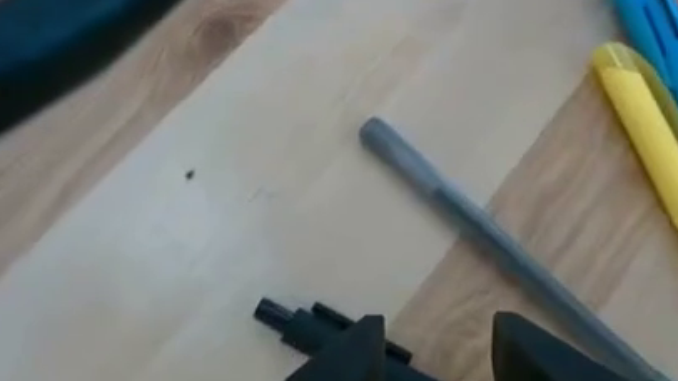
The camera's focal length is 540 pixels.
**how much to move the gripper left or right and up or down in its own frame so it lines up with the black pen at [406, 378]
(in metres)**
The gripper should go 0.007 m to the left and 0.027 m down.

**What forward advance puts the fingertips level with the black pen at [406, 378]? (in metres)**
It's 0.027 m.

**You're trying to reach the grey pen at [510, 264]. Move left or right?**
The grey pen at [510, 264]? right.

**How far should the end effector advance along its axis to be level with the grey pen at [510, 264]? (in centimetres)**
Something like 5.1 cm.

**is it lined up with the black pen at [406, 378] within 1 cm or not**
no

